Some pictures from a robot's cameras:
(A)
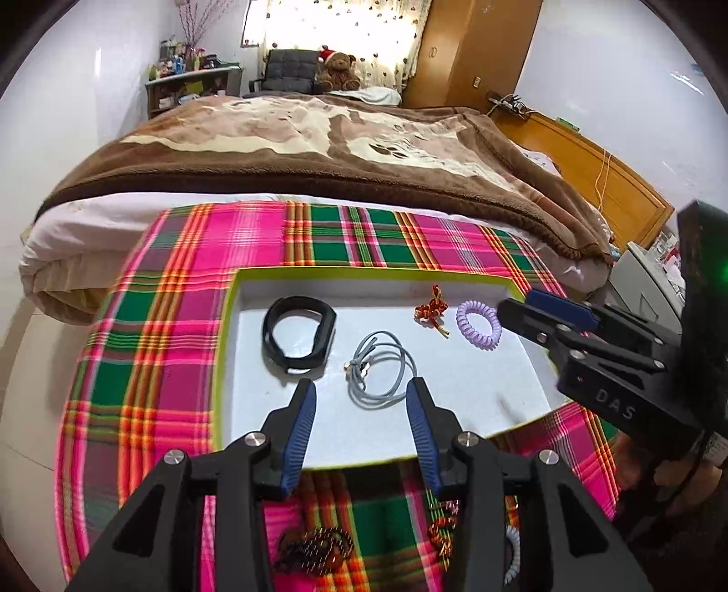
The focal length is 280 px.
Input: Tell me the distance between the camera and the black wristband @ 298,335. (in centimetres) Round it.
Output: 22 cm
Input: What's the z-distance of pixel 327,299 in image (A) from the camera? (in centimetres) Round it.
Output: 24 cm
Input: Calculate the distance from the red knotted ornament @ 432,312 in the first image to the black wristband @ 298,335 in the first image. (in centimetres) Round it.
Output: 12 cm
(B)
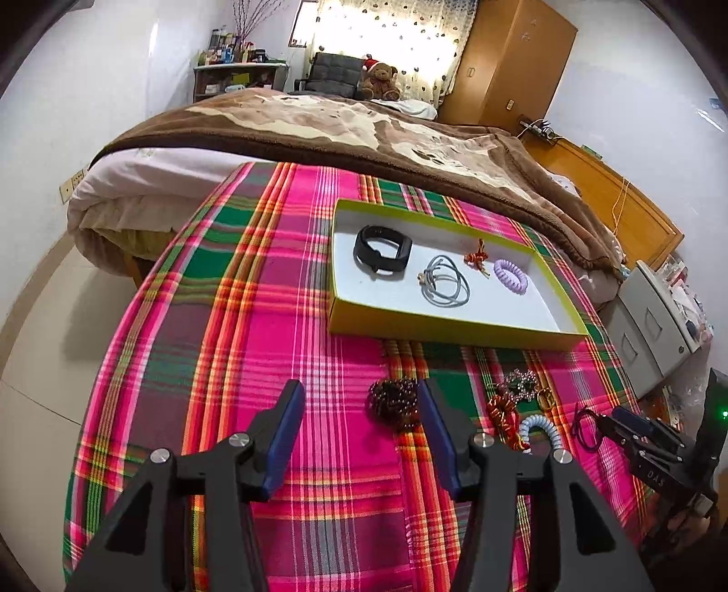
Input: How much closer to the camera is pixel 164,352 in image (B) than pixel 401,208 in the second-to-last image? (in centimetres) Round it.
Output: 33 cm
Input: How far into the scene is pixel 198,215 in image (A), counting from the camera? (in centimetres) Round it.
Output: 29 cm
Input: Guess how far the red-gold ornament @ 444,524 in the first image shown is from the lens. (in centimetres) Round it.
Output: 14 cm
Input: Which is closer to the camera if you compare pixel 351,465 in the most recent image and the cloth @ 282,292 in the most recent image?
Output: pixel 351,465 in the most recent image
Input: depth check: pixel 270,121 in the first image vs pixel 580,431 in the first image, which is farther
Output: pixel 270,121 in the first image
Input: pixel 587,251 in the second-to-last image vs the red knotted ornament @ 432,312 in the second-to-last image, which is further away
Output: pixel 587,251 in the second-to-last image
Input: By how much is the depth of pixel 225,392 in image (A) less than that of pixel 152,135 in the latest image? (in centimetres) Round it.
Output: 24 cm
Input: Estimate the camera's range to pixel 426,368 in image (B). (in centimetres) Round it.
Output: 20 cm
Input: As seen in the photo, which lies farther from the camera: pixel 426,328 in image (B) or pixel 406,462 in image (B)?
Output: pixel 426,328 in image (B)
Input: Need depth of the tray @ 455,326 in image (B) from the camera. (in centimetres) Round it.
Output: 20 cm
